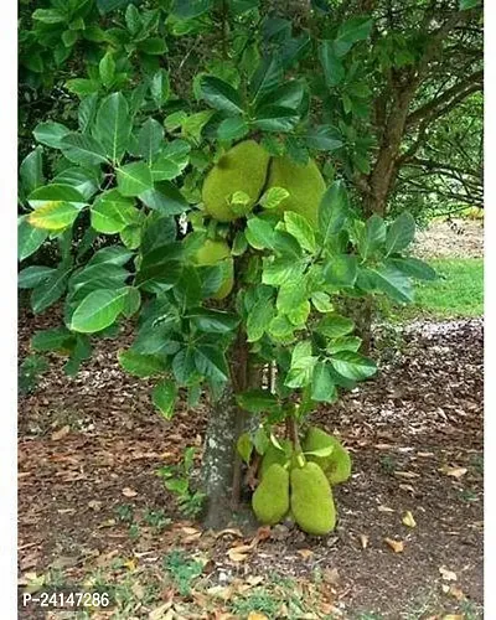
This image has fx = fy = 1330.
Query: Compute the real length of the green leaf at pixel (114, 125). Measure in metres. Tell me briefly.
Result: around 0.20 metres
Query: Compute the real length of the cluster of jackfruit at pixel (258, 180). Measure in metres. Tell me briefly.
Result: around 0.41 metres
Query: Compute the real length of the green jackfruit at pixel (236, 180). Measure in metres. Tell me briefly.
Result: around 0.29 metres
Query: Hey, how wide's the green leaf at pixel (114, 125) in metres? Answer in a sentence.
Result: It measures about 0.10 metres.
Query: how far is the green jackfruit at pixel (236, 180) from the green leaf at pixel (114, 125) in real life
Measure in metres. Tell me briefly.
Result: Best guess: 0.86 metres.
